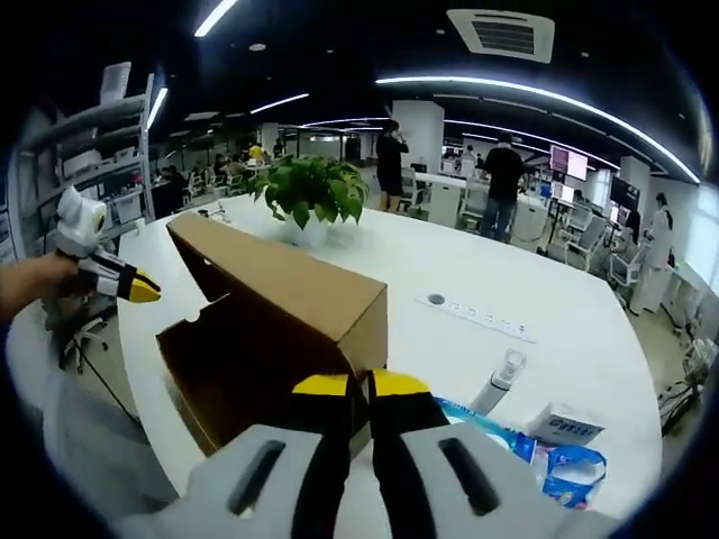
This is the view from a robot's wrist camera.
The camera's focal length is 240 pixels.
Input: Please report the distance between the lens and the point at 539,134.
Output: Around 376.7 cm
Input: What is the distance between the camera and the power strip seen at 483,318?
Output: Around 45.3 cm
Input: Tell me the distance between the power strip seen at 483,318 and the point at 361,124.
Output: Around 612.6 cm
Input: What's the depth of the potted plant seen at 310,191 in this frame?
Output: Around 63.6 cm
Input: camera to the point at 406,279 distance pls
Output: Around 59.7 cm
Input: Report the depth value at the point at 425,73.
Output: Around 291.8 cm
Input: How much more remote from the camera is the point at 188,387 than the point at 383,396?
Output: Around 16.7 cm
